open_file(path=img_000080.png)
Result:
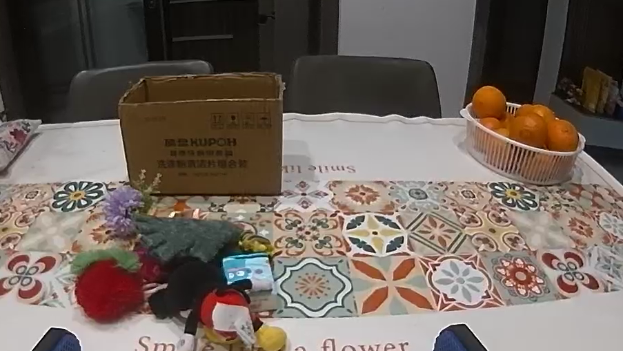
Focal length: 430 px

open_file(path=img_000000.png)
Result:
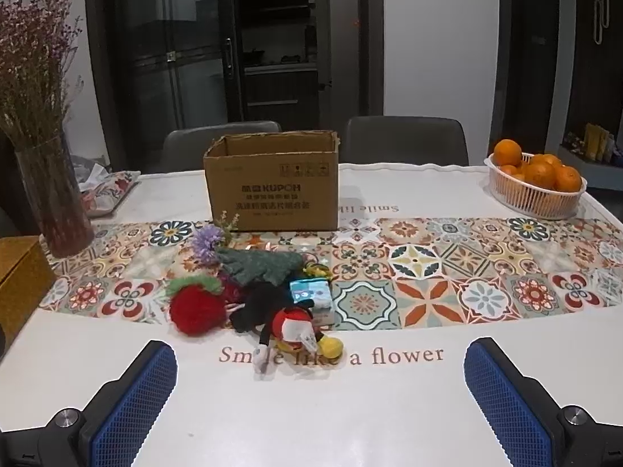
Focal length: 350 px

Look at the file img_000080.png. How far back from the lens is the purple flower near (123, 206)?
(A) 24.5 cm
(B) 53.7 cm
B

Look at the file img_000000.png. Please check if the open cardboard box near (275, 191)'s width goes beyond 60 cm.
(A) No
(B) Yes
A

